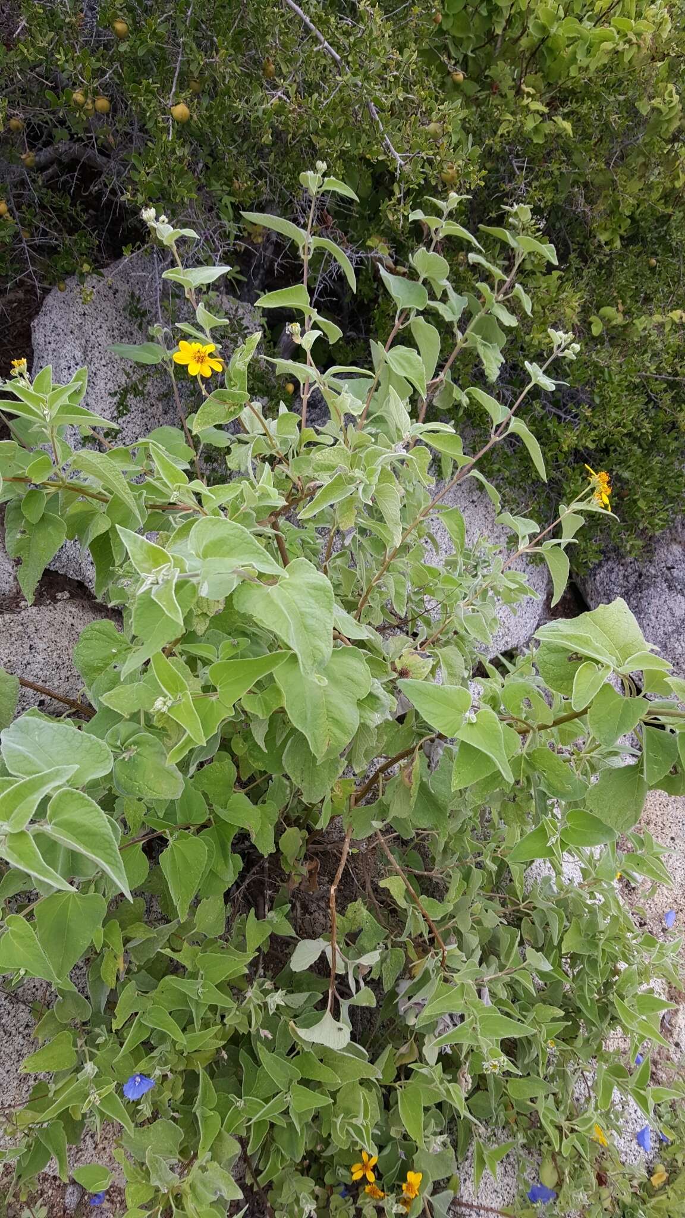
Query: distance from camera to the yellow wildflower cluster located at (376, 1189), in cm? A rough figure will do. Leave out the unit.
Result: 89
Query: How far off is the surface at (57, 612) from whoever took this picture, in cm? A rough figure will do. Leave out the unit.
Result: 117
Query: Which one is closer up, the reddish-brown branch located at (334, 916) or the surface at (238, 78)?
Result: reddish-brown branch located at (334, 916)
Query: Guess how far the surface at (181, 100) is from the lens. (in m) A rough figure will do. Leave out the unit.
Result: 1.03
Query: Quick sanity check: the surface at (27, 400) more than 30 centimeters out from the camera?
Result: Yep.
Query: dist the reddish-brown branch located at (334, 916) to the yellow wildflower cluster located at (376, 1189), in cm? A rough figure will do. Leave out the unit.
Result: 32
